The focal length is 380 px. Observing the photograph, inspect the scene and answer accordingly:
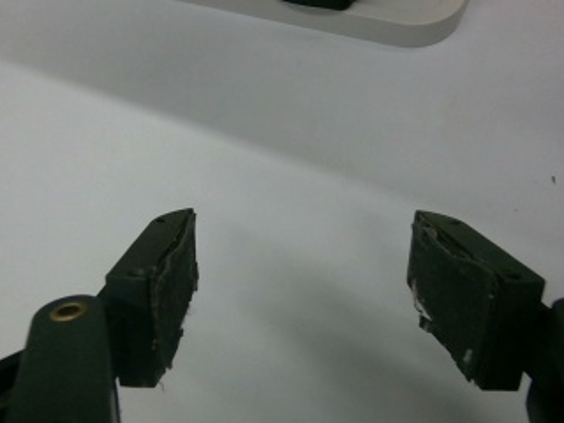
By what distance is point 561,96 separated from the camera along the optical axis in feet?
0.515

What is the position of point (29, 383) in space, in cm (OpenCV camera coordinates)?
(-3.3, 2.2, 4.9)

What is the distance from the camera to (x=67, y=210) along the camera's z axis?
16.3 cm

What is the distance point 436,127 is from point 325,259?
73 millimetres

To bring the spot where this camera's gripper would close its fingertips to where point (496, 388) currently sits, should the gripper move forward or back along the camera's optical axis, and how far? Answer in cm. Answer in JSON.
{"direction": "back", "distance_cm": 4.3}

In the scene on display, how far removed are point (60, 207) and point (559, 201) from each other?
196 mm

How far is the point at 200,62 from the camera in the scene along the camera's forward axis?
0.194 meters

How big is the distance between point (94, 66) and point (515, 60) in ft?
0.679

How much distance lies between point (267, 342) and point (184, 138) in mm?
97

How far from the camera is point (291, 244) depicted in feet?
0.467

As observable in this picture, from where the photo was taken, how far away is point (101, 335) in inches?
2.24

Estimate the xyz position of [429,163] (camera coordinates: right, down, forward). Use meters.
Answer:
(0.057, -0.019, 0.151)

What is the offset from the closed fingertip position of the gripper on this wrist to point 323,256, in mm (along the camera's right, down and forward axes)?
(10, 10, 26)

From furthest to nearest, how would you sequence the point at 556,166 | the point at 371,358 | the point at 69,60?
1. the point at 69,60
2. the point at 556,166
3. the point at 371,358

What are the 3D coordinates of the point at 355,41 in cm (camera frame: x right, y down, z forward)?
(3.5, -8.2, 18.6)

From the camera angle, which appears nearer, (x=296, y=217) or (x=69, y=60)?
(x=296, y=217)

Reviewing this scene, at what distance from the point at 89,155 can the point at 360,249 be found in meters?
0.130

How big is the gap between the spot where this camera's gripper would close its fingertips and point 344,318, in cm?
3.6

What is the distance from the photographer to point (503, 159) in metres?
0.147

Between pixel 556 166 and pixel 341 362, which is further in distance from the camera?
pixel 556 166

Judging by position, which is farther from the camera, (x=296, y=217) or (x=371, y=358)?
(x=296, y=217)

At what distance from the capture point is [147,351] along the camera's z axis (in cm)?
6.7

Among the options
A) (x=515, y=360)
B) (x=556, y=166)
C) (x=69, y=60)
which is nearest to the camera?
(x=515, y=360)

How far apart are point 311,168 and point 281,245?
3.5cm

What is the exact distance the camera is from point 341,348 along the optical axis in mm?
124

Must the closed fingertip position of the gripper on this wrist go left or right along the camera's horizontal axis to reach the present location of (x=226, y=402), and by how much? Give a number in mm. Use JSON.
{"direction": "left", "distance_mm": 23}

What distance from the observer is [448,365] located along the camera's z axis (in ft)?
0.387
